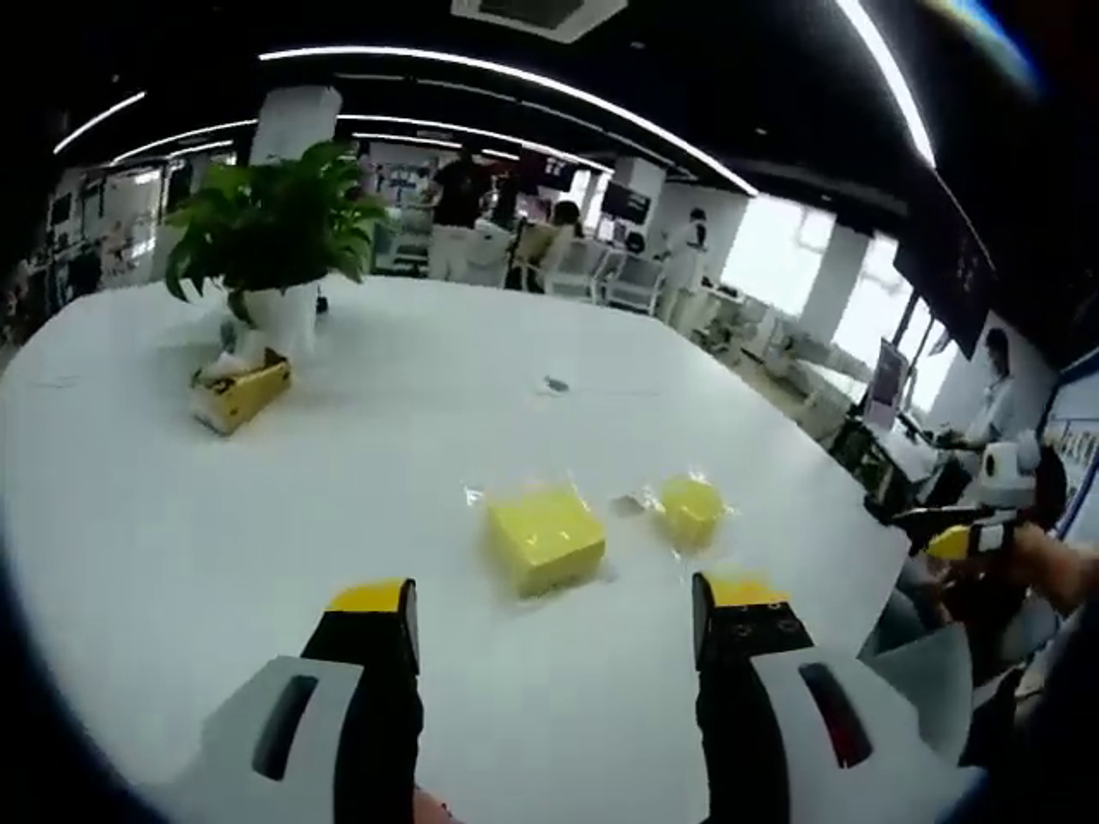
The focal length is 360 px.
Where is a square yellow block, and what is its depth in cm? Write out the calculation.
Location: (545, 534)
Endpoints: (493, 552), (604, 526)
Size in the image = √((604 - 493)² + (552 - 526)²) = 114 px
Actual size ≈ 10.2 cm
Distance = focal length · actual size / size in the image = 360 · 10.2 / 114 = 32.2 cm
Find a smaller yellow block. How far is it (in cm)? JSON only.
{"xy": [691, 508], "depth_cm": 38.0}
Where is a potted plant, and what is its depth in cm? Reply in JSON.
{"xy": [275, 232], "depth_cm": 30.2}
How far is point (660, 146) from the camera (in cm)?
459.1
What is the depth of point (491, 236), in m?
2.820
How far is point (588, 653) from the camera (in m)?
0.245
